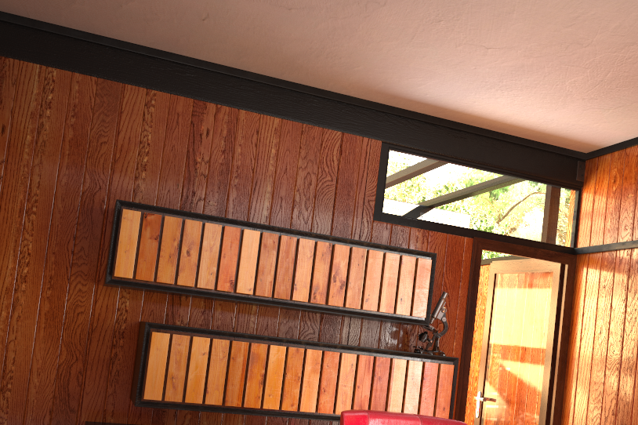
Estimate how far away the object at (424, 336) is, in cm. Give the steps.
Opposite edges: (443, 291), (434, 354)
Actual size ≈ 35.1 cm
Size in pixels = √((443 − 434)² + (354 − 291)²) = 64 px
Focal length ≈ 700 px
Distance from the camera = focal length × actual size / size in pixels = 700 × 35.1 / 64 = 383.9 cm
